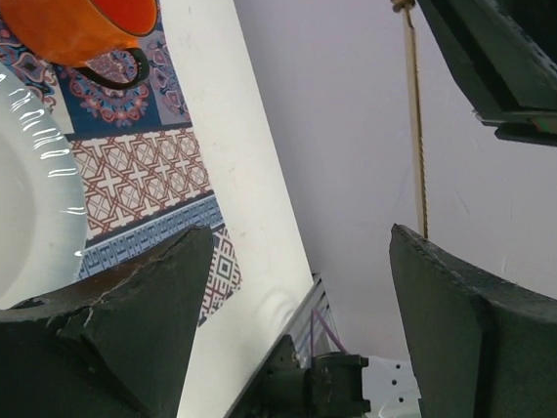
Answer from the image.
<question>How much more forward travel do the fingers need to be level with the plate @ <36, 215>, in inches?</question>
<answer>2.5 inches</answer>
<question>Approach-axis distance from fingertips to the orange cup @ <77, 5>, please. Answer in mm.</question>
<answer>187 millimetres</answer>
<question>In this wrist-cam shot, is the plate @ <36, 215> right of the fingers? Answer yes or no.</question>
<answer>no</answer>
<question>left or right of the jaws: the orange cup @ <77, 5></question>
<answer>left</answer>
